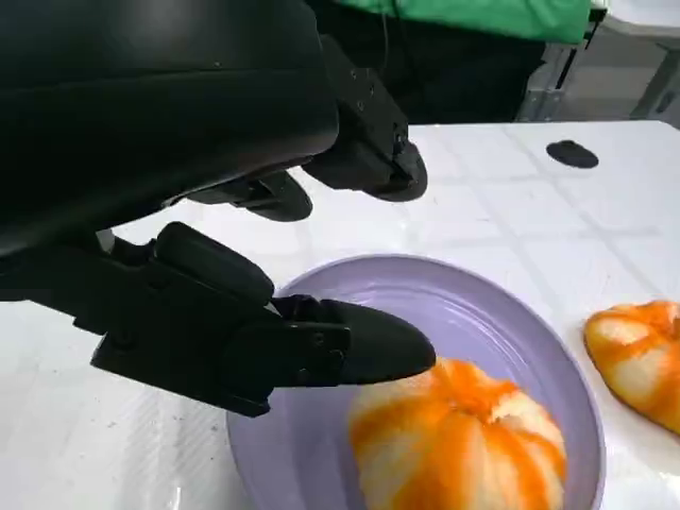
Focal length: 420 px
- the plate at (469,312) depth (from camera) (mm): 290
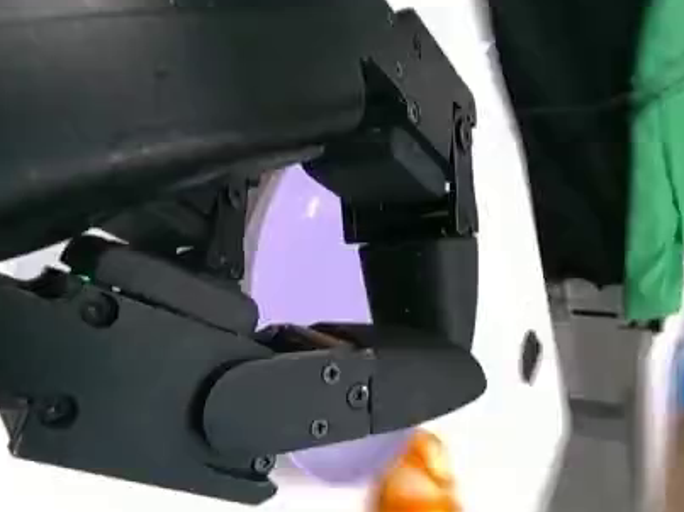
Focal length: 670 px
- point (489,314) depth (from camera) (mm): 589
